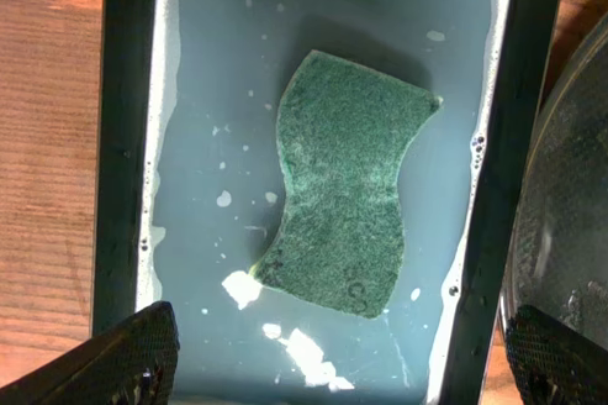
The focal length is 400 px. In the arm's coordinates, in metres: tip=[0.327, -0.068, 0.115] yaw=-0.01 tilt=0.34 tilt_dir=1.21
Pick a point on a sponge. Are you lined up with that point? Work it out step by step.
Sponge: at (347, 183)
Going straight down, the gripper lands at: (316, 226)
Error right in the picture ≈ 0.015 m
Error up in the picture ≈ 0.020 m
Picture right, in the arm's axes = (cos(yaw), sin(yaw)) = (cos(-0.01), sin(-0.01)) = (1.000, -0.010)
Picture up, in the arm's axes = (-sin(yaw), cos(yaw)) = (0.010, 1.000)
Move = error right × picture right + error up × picture up = 0.015 × (1.000, -0.010) + 0.020 × (0.010, 1.000) = (0.015, 0.020) m
New position = tip + move = (0.327, -0.068) + (0.015, 0.020) = (0.342, -0.048) m
Distance to move = √(0.015² + 0.020²) = 0.025 m
Lined up (within 0.02 m)? 0.025 ≥ 0.02, so no
